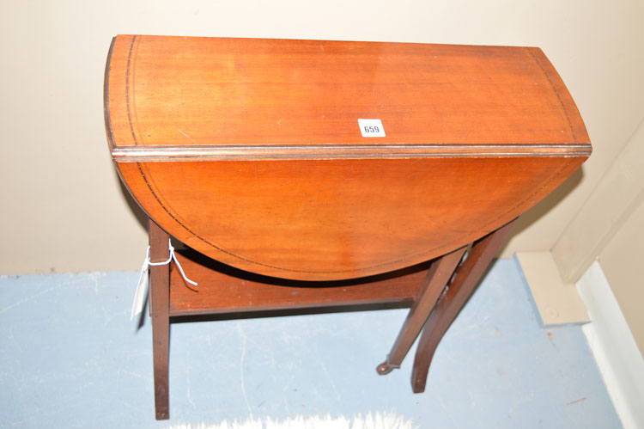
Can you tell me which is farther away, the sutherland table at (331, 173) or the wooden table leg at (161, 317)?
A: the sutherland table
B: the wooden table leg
B
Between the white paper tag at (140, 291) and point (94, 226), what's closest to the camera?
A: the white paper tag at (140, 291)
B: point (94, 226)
A
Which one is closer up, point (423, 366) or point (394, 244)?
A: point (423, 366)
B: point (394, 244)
B
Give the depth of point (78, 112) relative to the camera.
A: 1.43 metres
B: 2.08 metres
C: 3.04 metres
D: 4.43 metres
A
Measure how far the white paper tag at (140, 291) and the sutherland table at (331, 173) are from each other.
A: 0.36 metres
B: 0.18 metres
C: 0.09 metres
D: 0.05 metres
A
